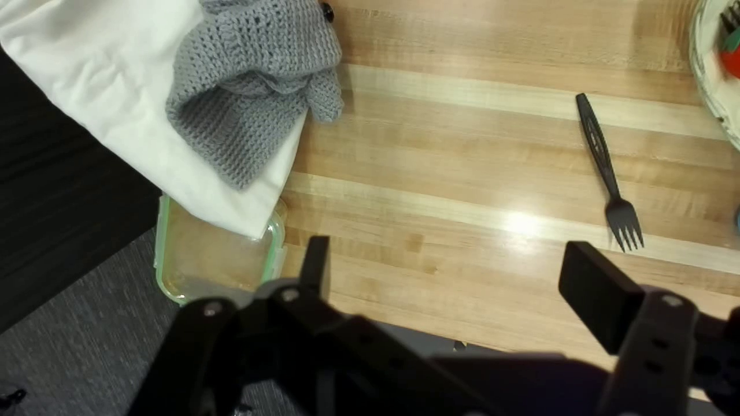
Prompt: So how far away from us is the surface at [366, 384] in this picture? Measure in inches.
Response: 3.2in

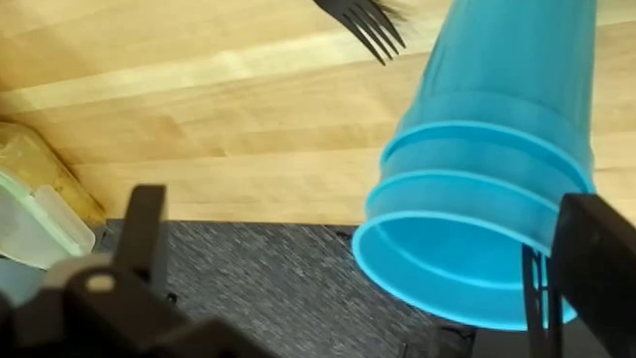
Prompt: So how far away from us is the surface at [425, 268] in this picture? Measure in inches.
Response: 11.3in

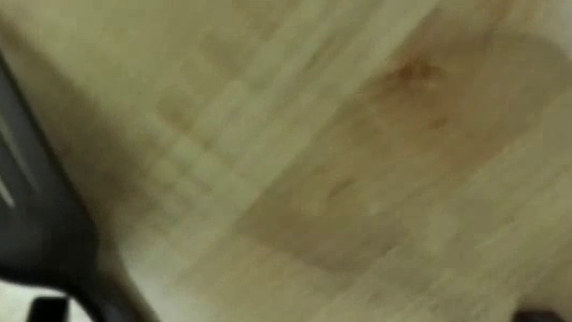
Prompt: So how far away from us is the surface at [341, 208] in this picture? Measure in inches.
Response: 5.9in

